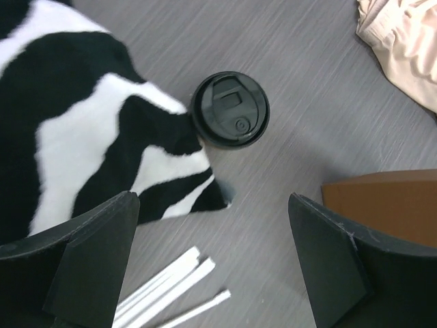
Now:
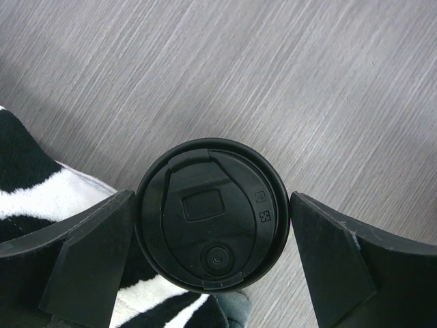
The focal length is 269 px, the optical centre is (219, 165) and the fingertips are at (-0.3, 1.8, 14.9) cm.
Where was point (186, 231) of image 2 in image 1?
[225, 113]
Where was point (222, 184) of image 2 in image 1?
[239, 90]
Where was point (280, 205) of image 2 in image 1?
[266, 109]
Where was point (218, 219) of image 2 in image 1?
[240, 106]
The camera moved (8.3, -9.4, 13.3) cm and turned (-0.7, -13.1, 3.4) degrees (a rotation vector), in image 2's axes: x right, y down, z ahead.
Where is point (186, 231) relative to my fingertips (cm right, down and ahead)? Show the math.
In image 1: (225, 113)
Lens distortion: small
With the camera's turn undone = (225, 113) rotated by (0.7, 13.1, -3.4) degrees = (285, 106)
Shift in y = 106 − 231 = -125 px
Pixels from centre = 106 − 165 = -59 px
Depth = (focal length × move down − pixels from centre × move ahead) / shift = (269 × (-9.4) − (-59) × 13.3) / (-125) = (-2528.6 − (-784.7)) / (-125) = -1743.9 / (-125) = 14.0 cm
Right of the camera = (x − centre x) × depth / focal length = (186 − 219) × 14.0 / 269 = -1.7 cm
Down from the camera = (y − centre y) × depth / focal length = (231 − 165) × 14.0 / 269 = 3.4 cm
From the fingertips = (right, down, depth) − fingertips = (-1.7, 3.4, 14.0) − (-0.3, 1.8, 14.9) = (-1.4, 1.6, -0.9) cm
Is that point where the fingertips would close? yes
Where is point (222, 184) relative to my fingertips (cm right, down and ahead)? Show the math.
In image 1: (239, 90)
Lens distortion: small
With the camera's turn undone = (239, 90) rotated by (0.7, 13.1, -3.4) degrees = (298, 80)
Shift in y = 80 − 184 = -104 px
Pixels from centre = 80 − 165 = -85 px
Depth = (focal length × move down − pixels from centre × move ahead) / shift = (269 × (-9.4) − (-85) × 13.3) / (-104) = (-2528.6 − (-1130.5)) / (-104) = -1398.1 / (-104) = 13.4 cm
Right of the camera = (x − centre x) × depth / focal length = (222 − 219) × 13.4 / 269 = 0.1 cm
Down from the camera = (y − centre y) × depth / focal length = (184 − 165) × 13.4 / 269 = 0.9 cm
From the fingertips = (right, down, depth) − fingertips = (0.1, 0.9, 13.4) − (-0.3, 1.8, 14.9) = (0.4, -0.9, -1.5) cm
Is that point where the fingertips would close? maybe
